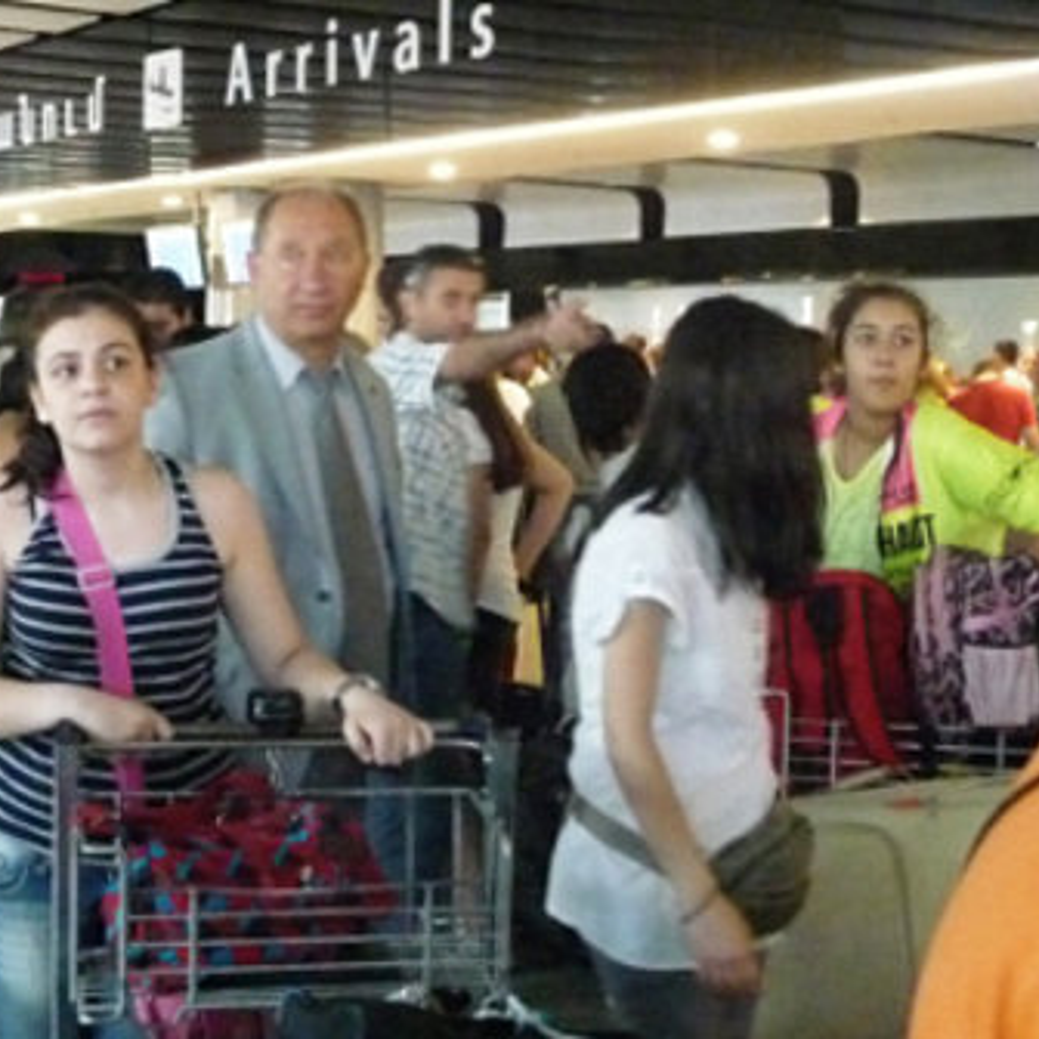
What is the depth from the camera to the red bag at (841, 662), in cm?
419.1
